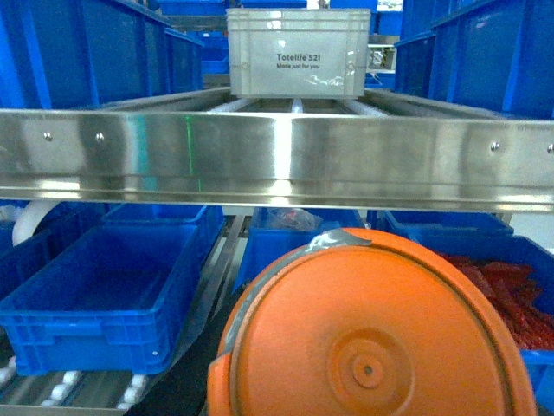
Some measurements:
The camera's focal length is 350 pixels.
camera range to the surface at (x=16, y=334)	69 cm
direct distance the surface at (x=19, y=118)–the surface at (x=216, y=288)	74 cm
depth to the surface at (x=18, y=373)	72 cm
